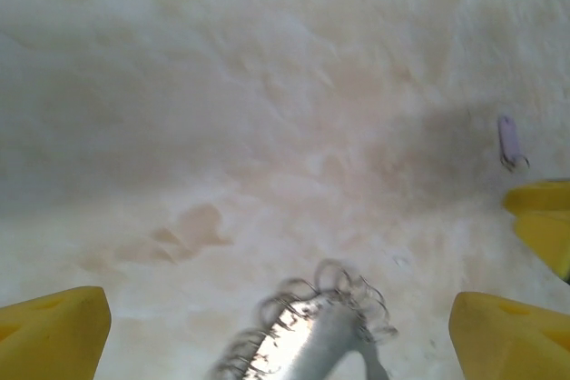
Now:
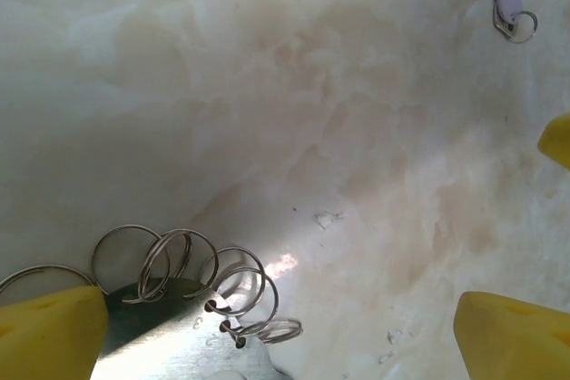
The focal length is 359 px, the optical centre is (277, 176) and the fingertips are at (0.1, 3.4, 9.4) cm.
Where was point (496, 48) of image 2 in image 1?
[503, 176]
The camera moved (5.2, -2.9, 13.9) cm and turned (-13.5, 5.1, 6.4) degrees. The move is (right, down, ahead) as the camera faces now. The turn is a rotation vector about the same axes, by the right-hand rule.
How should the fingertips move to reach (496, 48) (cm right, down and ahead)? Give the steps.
In image 1: (503, 176)
Lens distortion: small
Corrected for the turn = (503, 176) rotated by (13.5, -5.1, -6.4) degrees = (462, 69)
Shift in x = 462 - 496 = -34 px
Pixels from centre = 462 - 277 = 185 px
Depth = (focal length × move right - pixels from centre × move ahead) / shift = (359 × 5.2 - 185 × 13.9) / (-34) = (1866.8 - 2571.5) / (-34) = -704.7 / (-34) = 20.7 cm
Right of the camera ≈ 12.9 cm
Down from the camera ≈ -7.5 cm
Offset = (right, down, depth) - fingertips = (12.9, -7.5, 20.7) - (0.1, 3.4, 9.4) = (12.8, -10.9, 11.3) cm
Would the fingertips close on that exact spot? no
